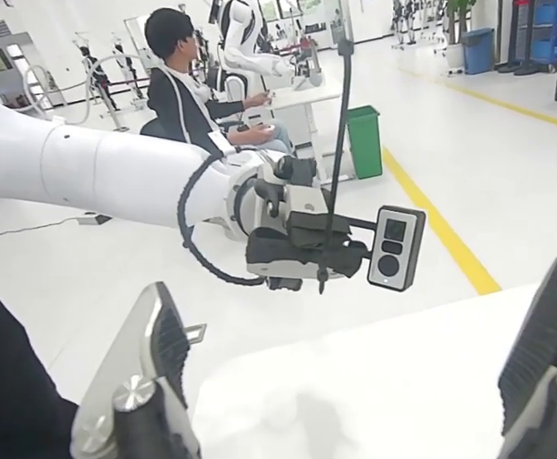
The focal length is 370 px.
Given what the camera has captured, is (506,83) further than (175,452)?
Yes

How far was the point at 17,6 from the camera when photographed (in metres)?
5.972

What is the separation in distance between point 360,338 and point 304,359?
0.084 meters

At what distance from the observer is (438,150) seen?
283.2cm

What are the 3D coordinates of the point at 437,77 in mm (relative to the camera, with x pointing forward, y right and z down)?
(4885, 2211, -2075)

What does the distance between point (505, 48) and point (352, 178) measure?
328.6cm

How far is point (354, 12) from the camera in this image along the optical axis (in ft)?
20.243

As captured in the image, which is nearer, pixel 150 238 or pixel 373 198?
pixel 373 198

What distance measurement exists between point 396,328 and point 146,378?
47.2cm

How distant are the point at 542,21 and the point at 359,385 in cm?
522.2

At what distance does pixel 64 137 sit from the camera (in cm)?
39.8

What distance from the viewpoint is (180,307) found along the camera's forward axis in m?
1.961

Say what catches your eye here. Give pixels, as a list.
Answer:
- zip tie [342,123]

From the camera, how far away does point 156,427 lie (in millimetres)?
76

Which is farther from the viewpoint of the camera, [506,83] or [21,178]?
[506,83]

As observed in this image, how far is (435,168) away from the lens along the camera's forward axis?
2571 mm

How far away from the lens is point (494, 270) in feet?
4.886

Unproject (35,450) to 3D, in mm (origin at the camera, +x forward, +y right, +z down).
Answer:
(759, -440, 419)
